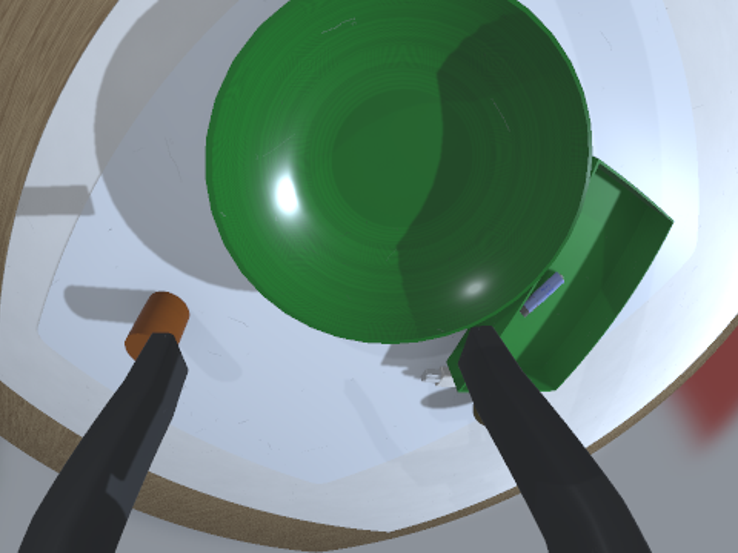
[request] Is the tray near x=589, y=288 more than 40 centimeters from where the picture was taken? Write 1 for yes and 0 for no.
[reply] 0
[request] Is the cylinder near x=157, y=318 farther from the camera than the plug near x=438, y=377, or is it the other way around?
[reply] Probably the plug.
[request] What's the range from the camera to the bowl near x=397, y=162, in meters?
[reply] About 0.169 meters from the camera.
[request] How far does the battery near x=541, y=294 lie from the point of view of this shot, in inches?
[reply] The camera is 9.2 inches from the battery near x=541, y=294.
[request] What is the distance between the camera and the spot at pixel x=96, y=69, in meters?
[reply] 0.109 meters or so.
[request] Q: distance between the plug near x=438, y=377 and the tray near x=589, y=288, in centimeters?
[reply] My estimate is 16.2 centimeters.
